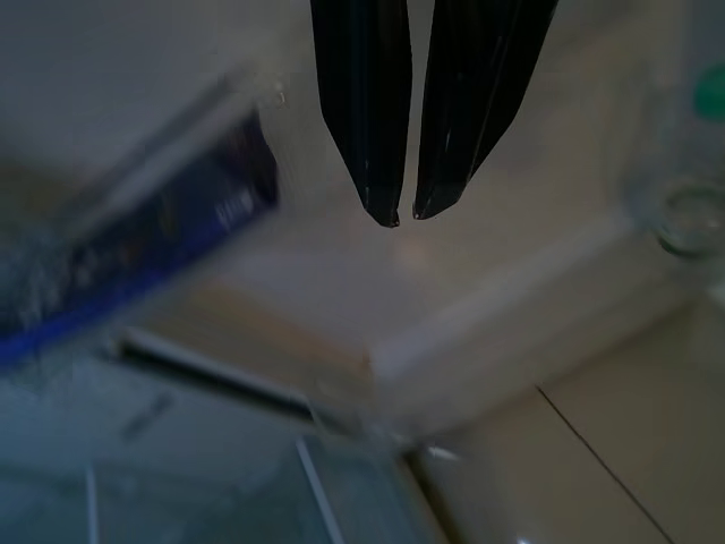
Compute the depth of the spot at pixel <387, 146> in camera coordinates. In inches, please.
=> 3.2 inches
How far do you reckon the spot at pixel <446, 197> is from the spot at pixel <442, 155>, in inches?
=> 0.5 inches
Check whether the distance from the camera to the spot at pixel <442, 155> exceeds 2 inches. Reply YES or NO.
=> YES
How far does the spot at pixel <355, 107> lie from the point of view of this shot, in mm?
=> 75 millimeters
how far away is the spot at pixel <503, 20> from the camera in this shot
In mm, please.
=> 62 millimeters
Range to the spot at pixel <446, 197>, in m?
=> 0.092 meters
